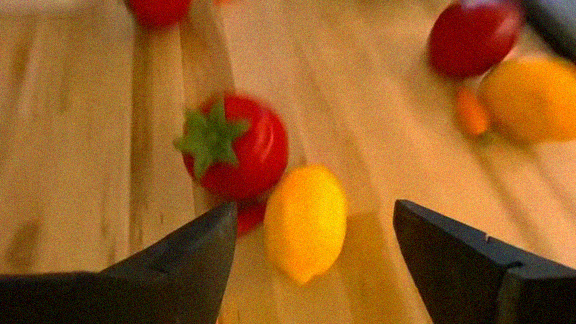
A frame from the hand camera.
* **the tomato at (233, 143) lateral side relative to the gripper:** left
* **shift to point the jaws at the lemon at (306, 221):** 0 cm to the left; 3 cm down
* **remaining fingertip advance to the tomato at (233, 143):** 6 cm
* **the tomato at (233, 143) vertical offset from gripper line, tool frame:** 1 cm up
